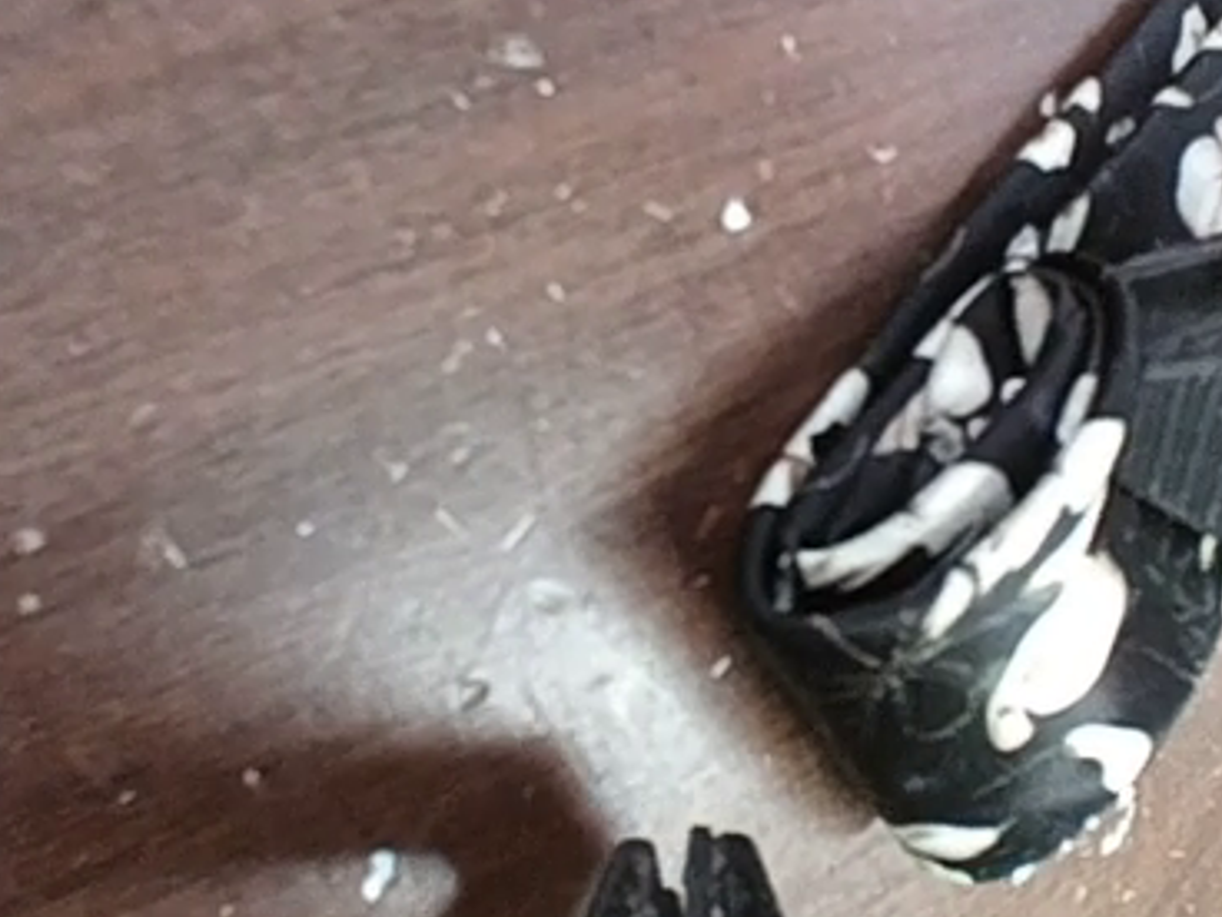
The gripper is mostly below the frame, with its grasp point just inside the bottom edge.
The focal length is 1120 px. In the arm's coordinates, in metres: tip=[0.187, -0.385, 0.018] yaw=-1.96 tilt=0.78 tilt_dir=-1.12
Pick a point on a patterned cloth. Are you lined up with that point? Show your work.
Patterned cloth: at (991, 626)
Going straight down, the gripper lands at: (629, 846)
Error right in the image ≈ 0.020 m
Error up in the image ≈ 0.025 m
Image right, in the arm's axes = (cos(yaw), sin(yaw)) = (cos(-1.96), sin(-1.96)) = (-0.379, -0.925)
Image up, in the arm's axes = (-sin(yaw), cos(yaw)) = (0.925, -0.379)
Move = error right × image right + error up × image up = 0.020 × (-0.379, -0.925) + 0.025 × (0.925, -0.379) = (0.016, -0.028) m
Goal = tip + move = (0.187, -0.385) + (0.016, -0.028) = (0.203, -0.413) m
Distance to move = √(0.016² + (-0.028)²) = 0.032 m
Lined up (within 0.02 m)? 0.032 ≥ 0.02, so no
